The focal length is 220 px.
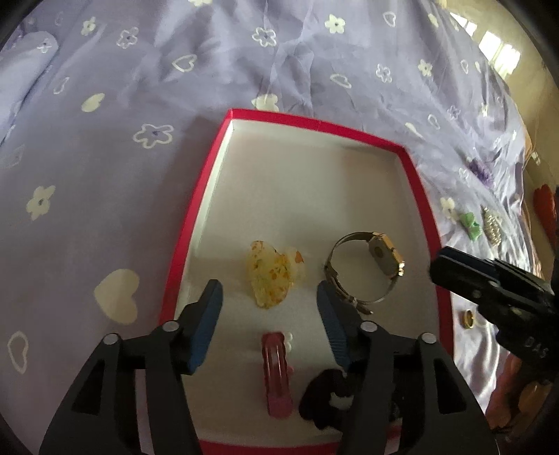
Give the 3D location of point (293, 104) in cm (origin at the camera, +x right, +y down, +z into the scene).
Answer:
(3.2, -16.5, 24.9)

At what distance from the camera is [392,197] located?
203 mm

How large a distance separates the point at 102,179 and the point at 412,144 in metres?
0.392

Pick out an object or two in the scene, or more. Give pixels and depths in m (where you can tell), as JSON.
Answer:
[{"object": "small gold ring", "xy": [468, 319]}, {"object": "pink hair clip", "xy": [278, 375], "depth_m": 0.109}, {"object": "heart", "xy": [271, 273], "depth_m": 0.128}, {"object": "black scrunchie", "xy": [328, 396], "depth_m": 0.100}, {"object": "white floor", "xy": [291, 187], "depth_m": 0.191}]

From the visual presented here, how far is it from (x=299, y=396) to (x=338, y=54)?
47.5 centimetres

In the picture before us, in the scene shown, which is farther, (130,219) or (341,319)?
(130,219)

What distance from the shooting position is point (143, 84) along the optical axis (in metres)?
0.210

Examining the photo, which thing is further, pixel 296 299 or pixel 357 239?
pixel 357 239

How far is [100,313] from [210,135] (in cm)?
18.7

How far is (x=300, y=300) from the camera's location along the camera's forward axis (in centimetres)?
14.5

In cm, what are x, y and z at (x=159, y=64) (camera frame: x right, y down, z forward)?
(-16.3, -24.7, 21.9)

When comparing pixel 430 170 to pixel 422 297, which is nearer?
pixel 422 297

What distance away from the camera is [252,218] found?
17.2cm

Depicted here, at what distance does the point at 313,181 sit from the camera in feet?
0.648

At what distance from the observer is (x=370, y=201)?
7.69 inches

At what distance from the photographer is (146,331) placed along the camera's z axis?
113mm

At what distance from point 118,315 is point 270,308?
107 millimetres

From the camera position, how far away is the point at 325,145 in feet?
0.725
